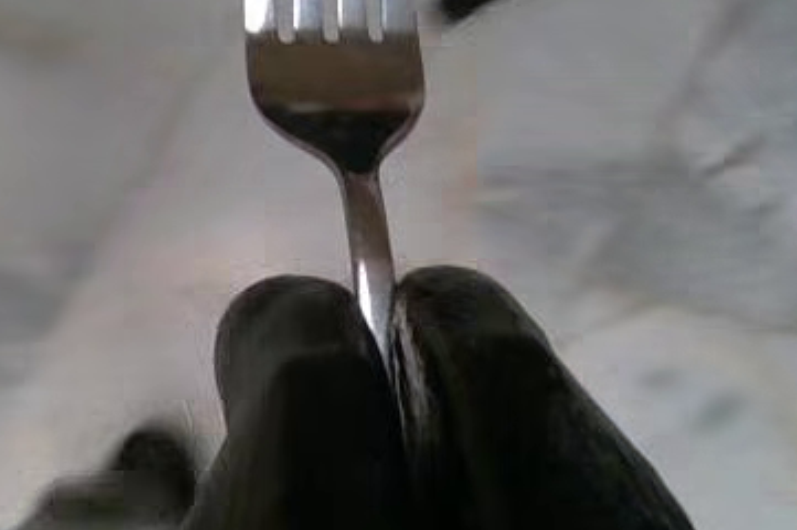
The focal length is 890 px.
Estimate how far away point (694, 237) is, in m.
0.666
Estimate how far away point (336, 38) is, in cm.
11.8
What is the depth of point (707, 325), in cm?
65.9
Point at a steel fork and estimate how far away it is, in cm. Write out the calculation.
Pixel: (334, 73)
Edges: (249, 66), (421, 57)
Size in the image = √((421 − 249)² + (66 − 57)²) = 172 px
Real size ≈ 2.3 cm
Distance from the camera = focal length × real size / size in the image = 890 × 2.3 / 172 = 11.9 cm
